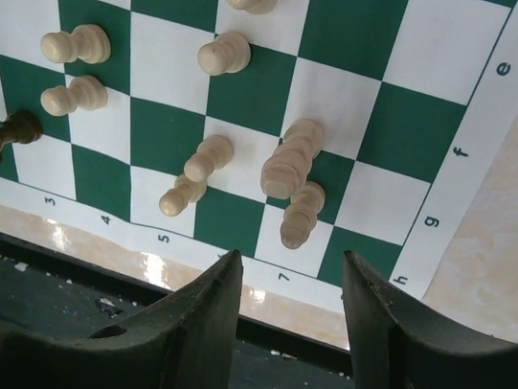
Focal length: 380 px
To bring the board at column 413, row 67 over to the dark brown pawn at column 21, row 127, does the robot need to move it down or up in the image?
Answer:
down
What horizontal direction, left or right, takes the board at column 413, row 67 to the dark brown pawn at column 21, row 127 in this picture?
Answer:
left
